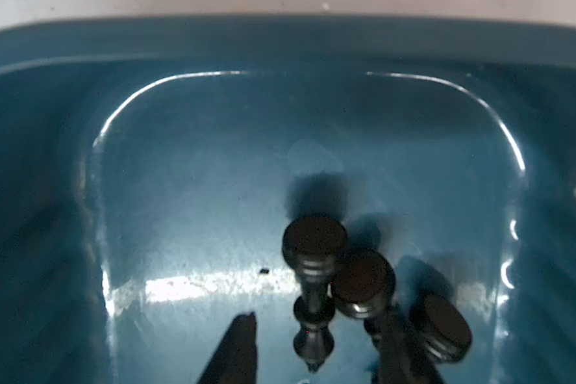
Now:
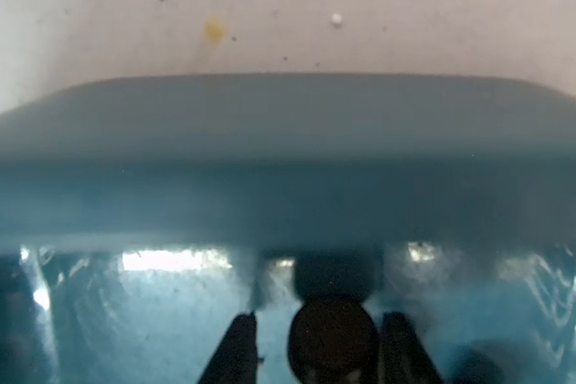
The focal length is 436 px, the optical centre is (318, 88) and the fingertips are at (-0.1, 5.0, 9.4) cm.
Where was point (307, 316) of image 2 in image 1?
[297, 223]
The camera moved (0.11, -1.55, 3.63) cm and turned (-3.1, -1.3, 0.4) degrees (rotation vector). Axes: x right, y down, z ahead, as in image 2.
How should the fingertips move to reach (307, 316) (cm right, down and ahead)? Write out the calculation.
Match in image 1: (297, 223)
Lens distortion: small
Corrected for the turn = (297, 223) rotated by (3.1, 1.3, -0.4) degrees = (308, 198)
Parallax in y = 198 - 316 = -118 px
Pixels from centre = 198 - 88 = 110 px
Depth = (focal length * move down - pixels from centre * move ahead) / parallax = (436 * (-1.55) - 110 * 3.63) / (-118) = (-675.8 - 399.3) / (-118) = -1075.1 / (-118) = 9.1 cm
Right of the camera: about -0.2 cm
Down from the camera: about 4.4 cm
Offset = (right, down, depth) - fingertips = (-0.2, 4.4, 9.1) - (-0.1, 5.0, 9.4) = (-0.1, -0.6, -0.3) cm
Between the fingers? yes
